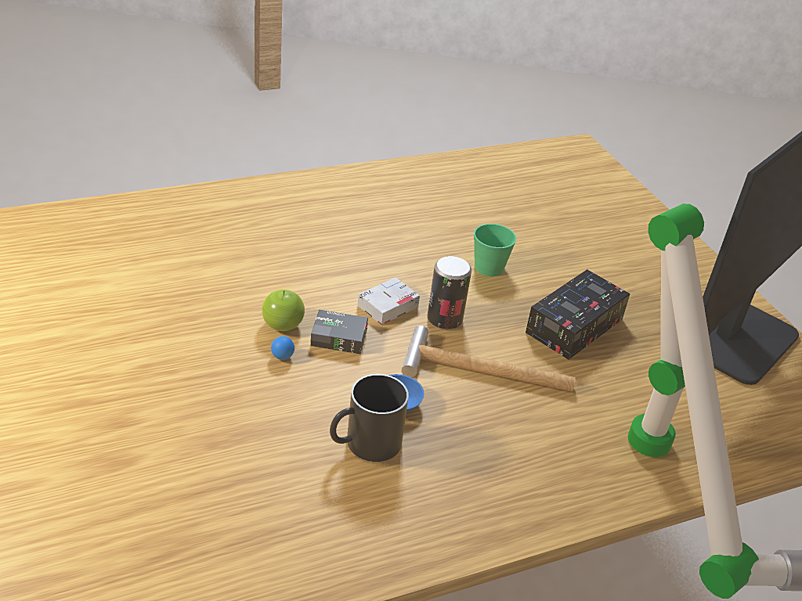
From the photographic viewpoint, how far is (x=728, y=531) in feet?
4.239

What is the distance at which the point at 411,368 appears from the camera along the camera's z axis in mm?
1659

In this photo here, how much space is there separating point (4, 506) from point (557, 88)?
3.718 metres

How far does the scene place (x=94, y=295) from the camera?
5.780 feet

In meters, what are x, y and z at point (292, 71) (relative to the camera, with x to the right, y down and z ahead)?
(-0.495, -1.046, 4.498)

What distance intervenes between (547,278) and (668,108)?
2935 millimetres

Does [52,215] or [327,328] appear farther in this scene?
[52,215]

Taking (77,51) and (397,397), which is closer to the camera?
(397,397)

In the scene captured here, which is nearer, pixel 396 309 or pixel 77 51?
pixel 396 309

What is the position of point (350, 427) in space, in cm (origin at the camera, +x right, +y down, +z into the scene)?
(-7.7, 19.5, 150.7)

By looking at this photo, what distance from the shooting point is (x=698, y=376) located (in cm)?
134.2

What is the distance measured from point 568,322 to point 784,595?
1.215m

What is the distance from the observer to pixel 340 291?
1.839 m

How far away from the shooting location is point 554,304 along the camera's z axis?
1769 mm

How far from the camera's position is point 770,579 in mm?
1290

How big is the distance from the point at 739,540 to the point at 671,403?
27.7 centimetres

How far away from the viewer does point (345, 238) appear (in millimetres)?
1976
